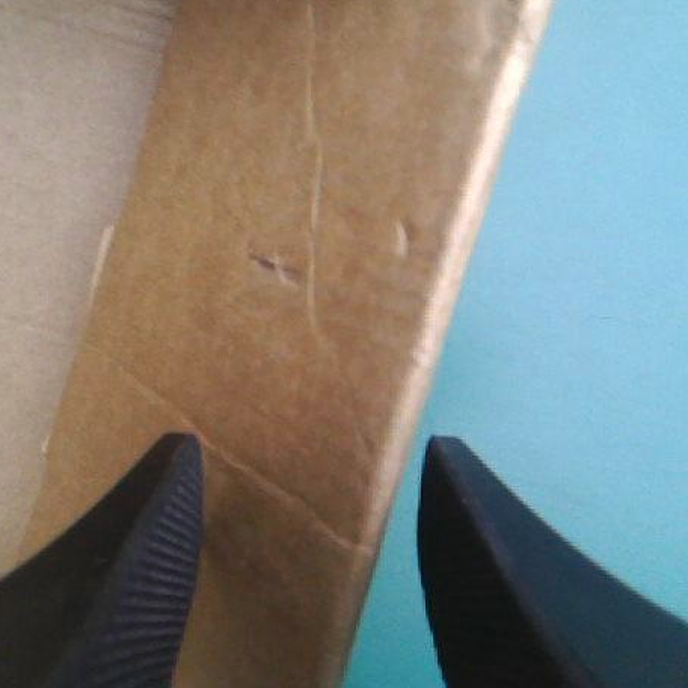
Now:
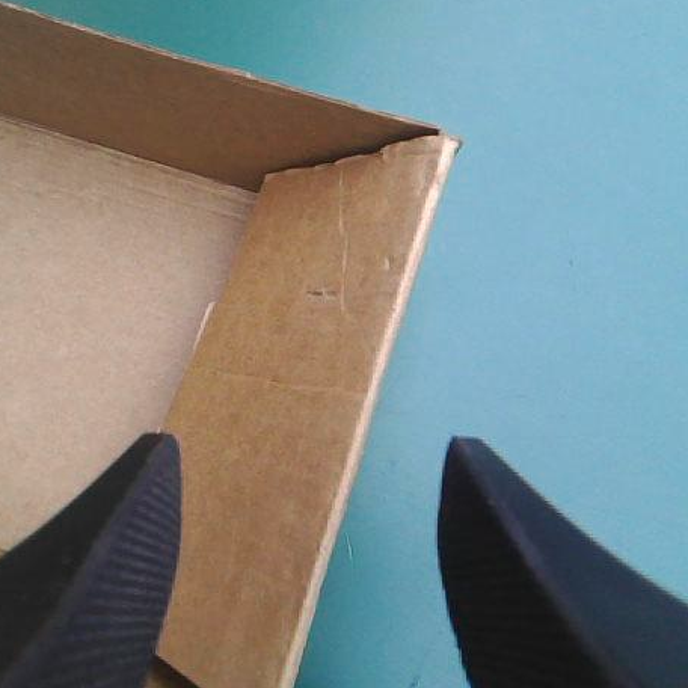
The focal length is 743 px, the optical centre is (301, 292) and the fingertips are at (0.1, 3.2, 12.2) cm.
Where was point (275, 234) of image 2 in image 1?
[198, 110]
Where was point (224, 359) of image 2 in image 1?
[127, 347]
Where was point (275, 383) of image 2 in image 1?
[198, 433]
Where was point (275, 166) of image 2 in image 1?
out of view
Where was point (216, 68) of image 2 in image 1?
out of view
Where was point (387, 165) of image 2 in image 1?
out of view
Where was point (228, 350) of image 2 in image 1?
[133, 332]
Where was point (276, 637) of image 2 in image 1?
out of view
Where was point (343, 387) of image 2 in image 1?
[313, 508]
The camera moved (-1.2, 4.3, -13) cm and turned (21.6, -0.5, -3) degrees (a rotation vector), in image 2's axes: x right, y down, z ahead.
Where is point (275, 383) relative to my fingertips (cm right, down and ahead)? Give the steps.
In image 1: (198, 433)
Lens distortion: small
Corrected for the turn = (198, 433) rotated by (-21.6, 0.5, 3) degrees = (172, 755)
Disparity in y = 755 - 383 = 372 px
Pixels from centre = 755 - 292 = 463 px
Depth = (focal length * move down - pixels from centre * move ahead) / disparity = (743 * 4.3 - 463 * (-13)) / 372 = (3194.9 - (-6019)) / 372 = 9213.9 / 372 = 24.8 cm
Right of the camera = (x - centre x) * depth / focal length = (275 - 301) * 24.8 / 743 = -0.9 cm
Down from the camera = (y - centre y) * depth / focal length = (383 - 292) * 24.8 / 743 = 3.0 cm
From the fingertips = (right, down, depth) - fingertips = (-0.9, 3.0, 24.8) - (0.1, 3.2, 12.2) = (-1.0, -0.2, 12.6) cm
Is that point where the fingertips would close? no
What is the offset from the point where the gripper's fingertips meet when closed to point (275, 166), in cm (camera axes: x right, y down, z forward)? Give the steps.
In image 1: out of view, so can't triangulate
Depth ~ 31.2 cm
Right of the camera = (x - centre x) * depth / focal length = (275 - 301) * 31.2 / 743 = -1.1 cm
Down from the camera = (y - centre y) * depth / focal length = (166 - 292) * 31.2 / 743 = -5.3 cm
From the fingertips = (right, down, depth) - fingertips = (-1.1, -5.3, 31.2) - (0.1, 3.2, 12.2) = (-1.2, -8.5, 19.0) cm
Is that point where the fingertips would close? no
